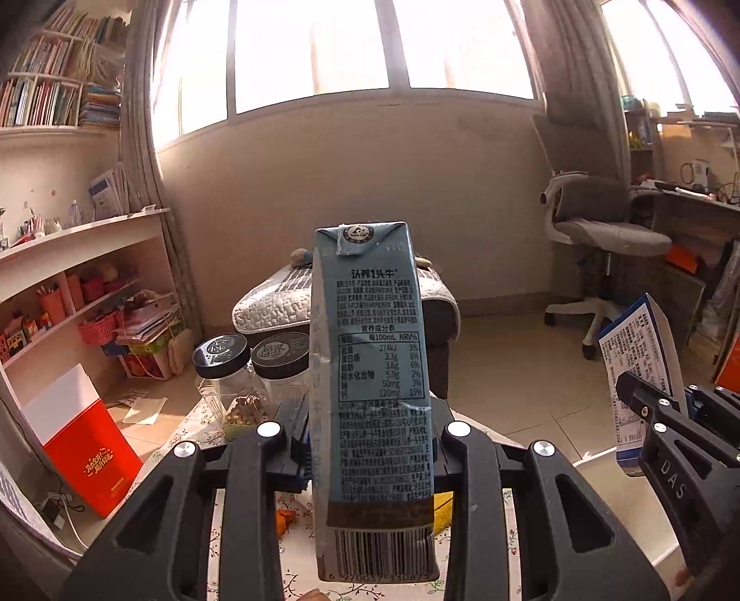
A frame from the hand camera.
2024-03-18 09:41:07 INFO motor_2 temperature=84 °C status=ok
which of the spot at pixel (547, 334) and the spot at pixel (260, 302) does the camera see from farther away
the spot at pixel (547, 334)
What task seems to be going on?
A gripper seems to be picking up or moving a drink carton.
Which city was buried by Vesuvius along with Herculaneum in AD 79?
Pompeii was buried by the eruption of Vesuvius in AD 79.
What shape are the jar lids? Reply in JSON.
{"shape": "round"}
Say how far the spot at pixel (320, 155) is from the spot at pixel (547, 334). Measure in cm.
123.3 cm
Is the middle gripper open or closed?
It is closed around an item.
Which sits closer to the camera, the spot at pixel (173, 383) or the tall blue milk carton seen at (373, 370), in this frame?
the tall blue milk carton seen at (373, 370)
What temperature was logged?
The logged temperature was 84 °C.
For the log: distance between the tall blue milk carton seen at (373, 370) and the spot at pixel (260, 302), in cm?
67.7 cm
